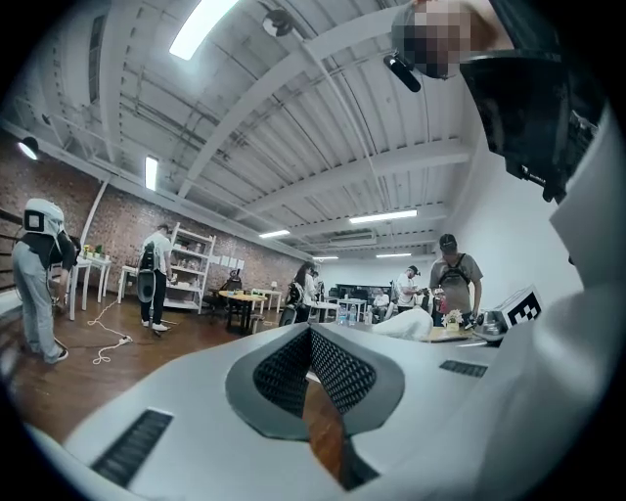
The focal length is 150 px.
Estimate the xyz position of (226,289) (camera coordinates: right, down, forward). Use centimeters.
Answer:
(-211.5, 100.7, 327.9)

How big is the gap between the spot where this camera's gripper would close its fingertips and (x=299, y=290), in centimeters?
248.7

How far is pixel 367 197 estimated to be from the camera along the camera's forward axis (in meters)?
3.047

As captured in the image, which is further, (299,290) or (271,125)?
(299,290)

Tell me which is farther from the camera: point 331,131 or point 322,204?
point 322,204

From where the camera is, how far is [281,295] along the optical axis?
597.3 centimetres

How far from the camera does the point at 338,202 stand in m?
3.404

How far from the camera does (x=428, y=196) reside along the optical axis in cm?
261.3

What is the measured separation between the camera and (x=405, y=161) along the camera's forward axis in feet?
5.464

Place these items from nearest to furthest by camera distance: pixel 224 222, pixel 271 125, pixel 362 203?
pixel 271 125 < pixel 362 203 < pixel 224 222

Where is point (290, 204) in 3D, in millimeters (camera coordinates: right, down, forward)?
(-557, -1145, 3769)

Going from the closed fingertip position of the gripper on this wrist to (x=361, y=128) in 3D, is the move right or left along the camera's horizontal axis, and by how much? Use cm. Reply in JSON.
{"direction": "right", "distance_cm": 65.0}

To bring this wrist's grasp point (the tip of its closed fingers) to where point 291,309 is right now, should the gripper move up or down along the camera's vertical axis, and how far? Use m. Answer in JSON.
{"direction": "down", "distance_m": 1.026}

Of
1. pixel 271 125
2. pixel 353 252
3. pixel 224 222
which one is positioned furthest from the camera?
pixel 353 252

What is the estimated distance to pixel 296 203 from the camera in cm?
365.2

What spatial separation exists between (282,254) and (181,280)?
396.3 cm

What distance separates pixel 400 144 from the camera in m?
1.703

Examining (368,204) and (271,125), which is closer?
(271,125)

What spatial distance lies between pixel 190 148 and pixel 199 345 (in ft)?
10.881

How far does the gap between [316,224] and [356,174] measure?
2626 mm

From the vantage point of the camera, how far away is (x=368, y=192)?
2877mm

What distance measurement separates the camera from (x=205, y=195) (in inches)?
134.79

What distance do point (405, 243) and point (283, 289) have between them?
5.210 meters

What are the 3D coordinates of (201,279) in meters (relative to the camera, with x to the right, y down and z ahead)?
(-3.148, 0.878, 3.564)

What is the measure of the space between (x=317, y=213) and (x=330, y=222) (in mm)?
517

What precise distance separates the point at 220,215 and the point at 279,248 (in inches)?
107.61

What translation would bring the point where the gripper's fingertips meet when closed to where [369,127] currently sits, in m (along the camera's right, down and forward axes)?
(0.753, -1.668, 1.463)
